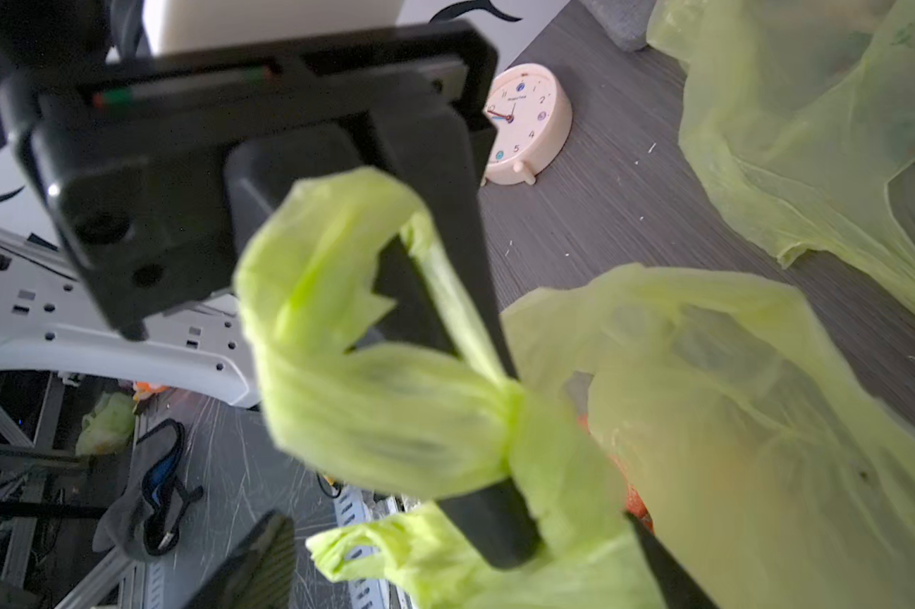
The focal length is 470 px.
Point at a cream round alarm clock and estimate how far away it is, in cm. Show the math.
Position in the image: (526, 103)
Edges: (528, 63), (528, 183)
Apparent size = 183 - 63 = 120 px
True size ≈ 13.3 cm
Depth = focal length × true size / apparent size = 470 × 13.3 / 120 = 52.1 cm
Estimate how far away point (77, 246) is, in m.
0.08
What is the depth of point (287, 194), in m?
0.08
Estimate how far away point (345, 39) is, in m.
0.10
